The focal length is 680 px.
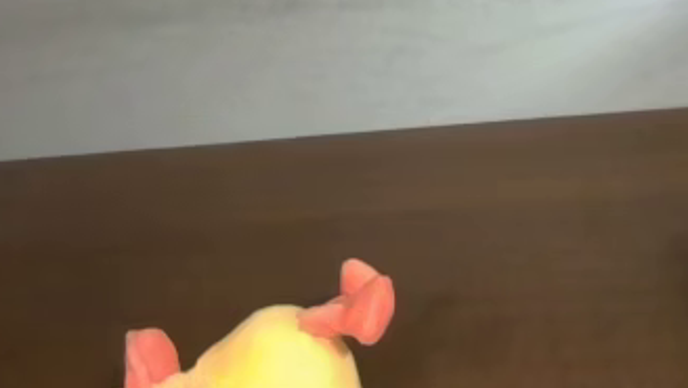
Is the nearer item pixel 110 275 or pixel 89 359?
pixel 89 359

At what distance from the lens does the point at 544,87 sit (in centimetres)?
58.8

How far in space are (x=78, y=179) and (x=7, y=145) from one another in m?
0.111

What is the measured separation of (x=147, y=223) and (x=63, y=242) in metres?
0.061

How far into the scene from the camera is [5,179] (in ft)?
2.194

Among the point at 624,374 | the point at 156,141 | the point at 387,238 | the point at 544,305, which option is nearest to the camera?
the point at 624,374

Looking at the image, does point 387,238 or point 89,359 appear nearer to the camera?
point 89,359

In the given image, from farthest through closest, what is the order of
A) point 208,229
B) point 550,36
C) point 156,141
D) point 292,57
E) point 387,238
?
point 156,141 → point 292,57 → point 550,36 → point 208,229 → point 387,238

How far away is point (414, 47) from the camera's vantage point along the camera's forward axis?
0.589m

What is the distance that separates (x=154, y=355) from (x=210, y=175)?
289 mm

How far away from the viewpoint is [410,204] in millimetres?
503

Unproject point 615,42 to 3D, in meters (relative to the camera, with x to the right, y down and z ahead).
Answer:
(0.231, -0.129, 0.559)

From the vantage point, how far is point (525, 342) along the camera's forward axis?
1.149 feet

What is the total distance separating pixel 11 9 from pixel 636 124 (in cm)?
55.0

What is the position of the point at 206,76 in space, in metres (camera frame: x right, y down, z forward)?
(-0.120, -0.104, 0.633)

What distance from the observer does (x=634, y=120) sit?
1.869 ft

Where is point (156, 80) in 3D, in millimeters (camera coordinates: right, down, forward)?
(-166, -101, 644)

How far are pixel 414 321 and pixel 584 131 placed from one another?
0.276 m

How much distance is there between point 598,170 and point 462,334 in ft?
0.687

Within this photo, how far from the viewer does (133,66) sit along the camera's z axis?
641 mm

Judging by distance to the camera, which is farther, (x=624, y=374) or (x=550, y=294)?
(x=550, y=294)

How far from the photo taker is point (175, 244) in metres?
0.511

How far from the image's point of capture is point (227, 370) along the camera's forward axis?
299 mm
